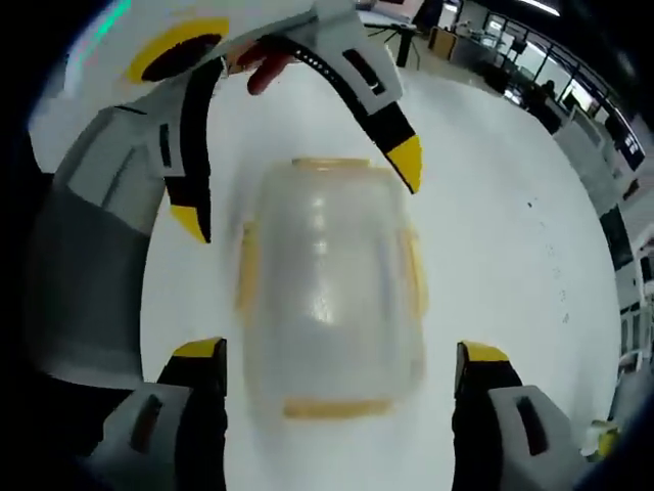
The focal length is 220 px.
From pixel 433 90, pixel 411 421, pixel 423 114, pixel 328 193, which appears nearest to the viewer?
pixel 411 421

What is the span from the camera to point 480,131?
0.328 meters

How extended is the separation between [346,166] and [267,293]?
0.175 metres

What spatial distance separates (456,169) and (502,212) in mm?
95

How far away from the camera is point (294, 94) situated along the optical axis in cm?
33.3

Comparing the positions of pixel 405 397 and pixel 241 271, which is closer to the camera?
pixel 405 397

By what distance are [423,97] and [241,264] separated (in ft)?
1.559

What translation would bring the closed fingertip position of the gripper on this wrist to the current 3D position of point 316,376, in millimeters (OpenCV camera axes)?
(-27, 56, 37)

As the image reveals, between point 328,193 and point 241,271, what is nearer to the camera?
point 241,271

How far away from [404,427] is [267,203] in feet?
0.899

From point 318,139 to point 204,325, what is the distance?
0.883ft

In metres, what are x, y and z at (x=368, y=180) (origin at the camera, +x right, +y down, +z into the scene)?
(0.040, -0.082, 0.248)

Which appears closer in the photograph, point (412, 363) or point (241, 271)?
point (412, 363)

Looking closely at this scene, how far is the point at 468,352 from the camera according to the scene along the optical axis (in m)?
0.085

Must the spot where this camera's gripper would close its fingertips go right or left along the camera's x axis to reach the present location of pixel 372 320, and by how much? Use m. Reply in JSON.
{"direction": "right", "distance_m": 0.023}

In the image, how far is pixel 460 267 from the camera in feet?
0.686

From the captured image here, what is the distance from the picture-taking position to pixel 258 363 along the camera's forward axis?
166 mm

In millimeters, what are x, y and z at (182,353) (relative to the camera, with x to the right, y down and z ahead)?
(-71, 49, 74)

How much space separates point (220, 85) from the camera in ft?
1.239

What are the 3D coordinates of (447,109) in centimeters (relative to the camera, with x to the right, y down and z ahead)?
(24.0, -29.7, 34.7)

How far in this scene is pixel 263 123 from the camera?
29.2cm

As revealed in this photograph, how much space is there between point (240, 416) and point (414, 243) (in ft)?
0.812

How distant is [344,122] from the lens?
0.294 metres

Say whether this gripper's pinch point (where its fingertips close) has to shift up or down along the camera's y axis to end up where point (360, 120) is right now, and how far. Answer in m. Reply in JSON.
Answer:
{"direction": "up", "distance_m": 0.116}

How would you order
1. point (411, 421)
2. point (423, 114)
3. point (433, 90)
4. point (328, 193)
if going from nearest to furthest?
1. point (411, 421)
2. point (328, 193)
3. point (423, 114)
4. point (433, 90)

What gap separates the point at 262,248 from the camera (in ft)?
0.686

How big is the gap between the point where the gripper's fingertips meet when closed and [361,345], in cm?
5.9
